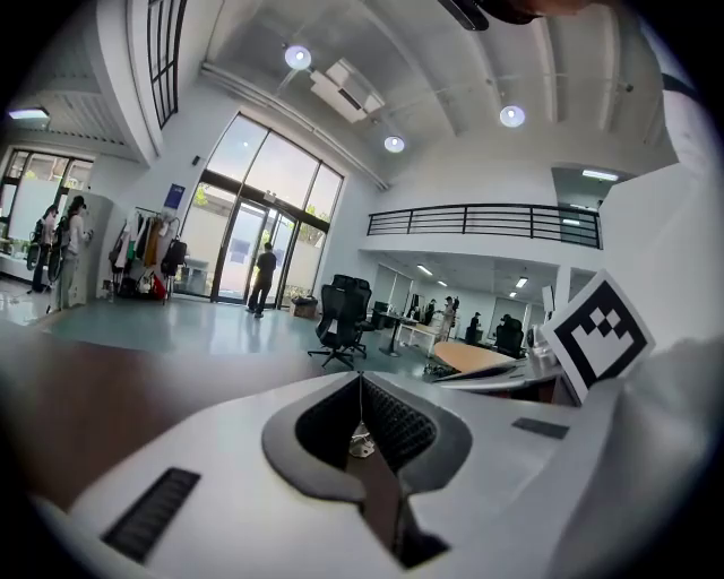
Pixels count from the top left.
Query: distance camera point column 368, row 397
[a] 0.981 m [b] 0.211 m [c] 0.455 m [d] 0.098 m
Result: d
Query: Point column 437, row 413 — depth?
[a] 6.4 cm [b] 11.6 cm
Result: a
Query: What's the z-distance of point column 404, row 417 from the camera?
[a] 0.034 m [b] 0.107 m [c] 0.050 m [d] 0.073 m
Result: d
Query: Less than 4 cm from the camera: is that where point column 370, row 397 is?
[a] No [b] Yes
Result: a
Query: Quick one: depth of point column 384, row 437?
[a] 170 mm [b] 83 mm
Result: b
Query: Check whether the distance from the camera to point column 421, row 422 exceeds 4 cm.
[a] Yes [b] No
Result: a
